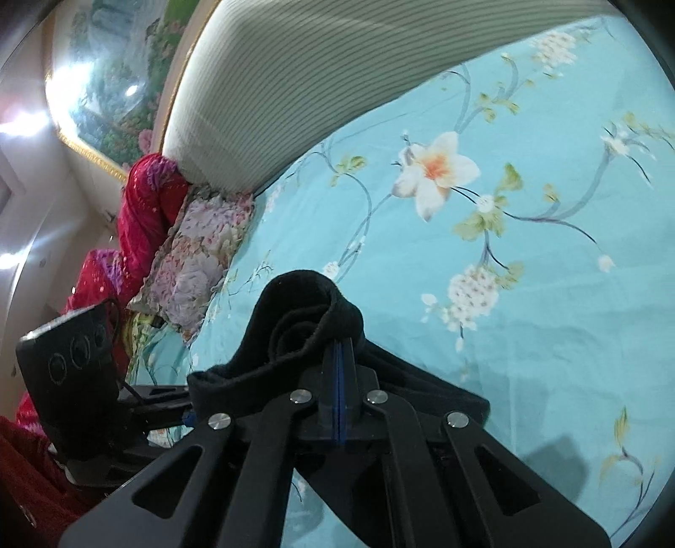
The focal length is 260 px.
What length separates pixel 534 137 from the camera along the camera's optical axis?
0.157 metres

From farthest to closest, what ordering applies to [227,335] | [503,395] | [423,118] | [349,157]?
[227,335] > [349,157] > [423,118] > [503,395]

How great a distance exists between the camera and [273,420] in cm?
6.9

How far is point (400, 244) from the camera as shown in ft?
0.830

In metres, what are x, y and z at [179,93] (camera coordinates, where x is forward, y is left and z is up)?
(0.405, 0.359, 0.430)

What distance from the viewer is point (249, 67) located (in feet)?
1.011

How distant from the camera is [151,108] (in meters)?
0.631

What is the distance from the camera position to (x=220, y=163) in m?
0.564

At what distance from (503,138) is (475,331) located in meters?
0.189

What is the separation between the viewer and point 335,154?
0.373 meters

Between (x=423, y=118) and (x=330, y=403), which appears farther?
(x=423, y=118)

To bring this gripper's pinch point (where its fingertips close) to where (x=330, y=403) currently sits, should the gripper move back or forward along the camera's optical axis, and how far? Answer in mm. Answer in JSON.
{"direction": "back", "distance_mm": 52}

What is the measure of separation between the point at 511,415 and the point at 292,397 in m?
0.127

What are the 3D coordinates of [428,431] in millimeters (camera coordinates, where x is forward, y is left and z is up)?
(69, -30, -48)

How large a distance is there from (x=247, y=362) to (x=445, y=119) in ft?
1.024

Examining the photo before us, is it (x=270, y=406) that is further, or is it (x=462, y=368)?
(x=462, y=368)

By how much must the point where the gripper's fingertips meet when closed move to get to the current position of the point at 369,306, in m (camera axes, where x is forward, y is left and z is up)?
(0.117, -0.033, 0.011)

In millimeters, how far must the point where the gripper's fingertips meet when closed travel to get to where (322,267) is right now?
213

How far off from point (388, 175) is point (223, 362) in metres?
0.430

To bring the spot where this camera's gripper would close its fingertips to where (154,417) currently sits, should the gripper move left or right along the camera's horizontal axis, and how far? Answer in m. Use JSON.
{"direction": "left", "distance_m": 0.136}

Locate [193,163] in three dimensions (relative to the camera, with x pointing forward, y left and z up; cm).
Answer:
(57.6, 38.0, 31.1)

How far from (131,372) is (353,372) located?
2.583ft

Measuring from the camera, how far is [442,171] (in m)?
0.242

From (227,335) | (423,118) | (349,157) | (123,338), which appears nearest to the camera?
(423,118)

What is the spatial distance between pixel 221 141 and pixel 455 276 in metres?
0.551

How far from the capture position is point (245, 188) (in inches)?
25.23

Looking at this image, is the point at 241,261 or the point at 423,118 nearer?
the point at 423,118
